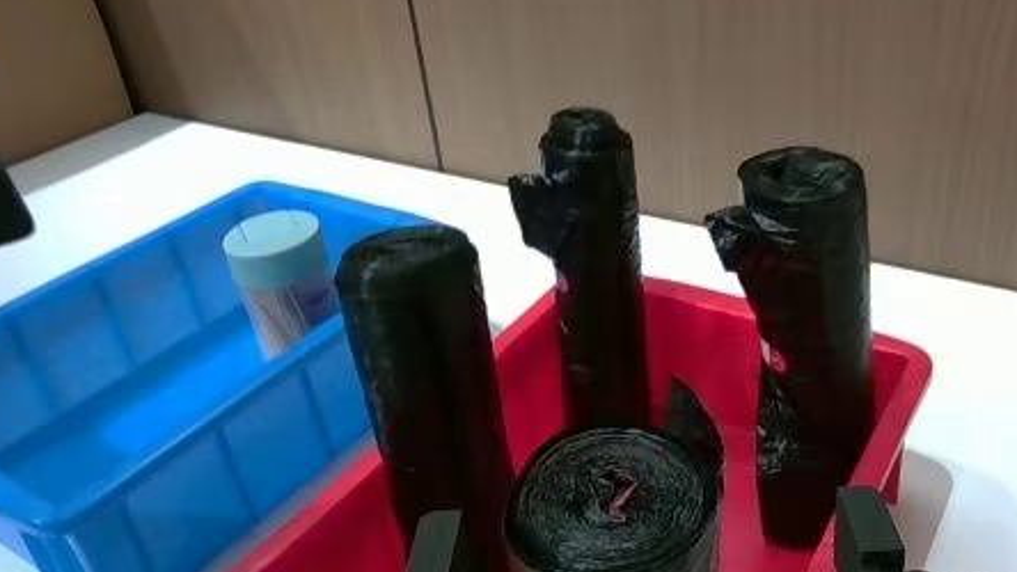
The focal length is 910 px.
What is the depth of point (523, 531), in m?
0.18
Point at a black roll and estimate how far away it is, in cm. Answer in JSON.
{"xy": [408, 282], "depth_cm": 27.3}
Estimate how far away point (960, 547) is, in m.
0.38
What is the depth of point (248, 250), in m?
0.46
